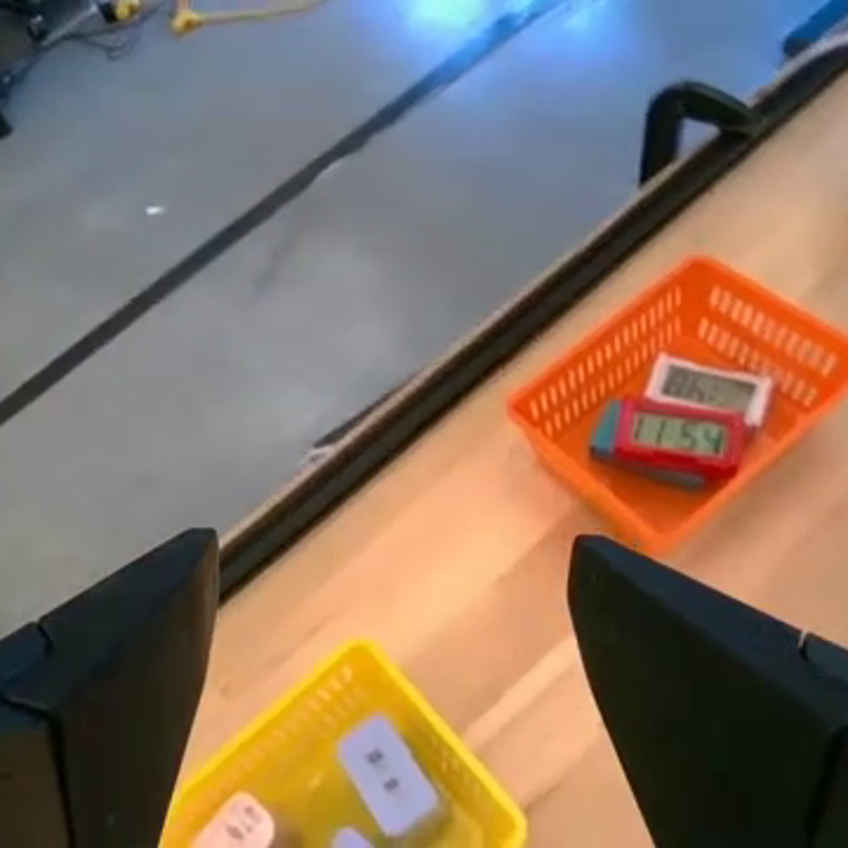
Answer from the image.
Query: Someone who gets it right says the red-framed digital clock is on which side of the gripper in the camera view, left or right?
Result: right
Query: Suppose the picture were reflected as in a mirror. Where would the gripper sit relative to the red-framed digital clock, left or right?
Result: right
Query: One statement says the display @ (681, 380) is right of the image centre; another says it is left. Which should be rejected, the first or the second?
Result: the second
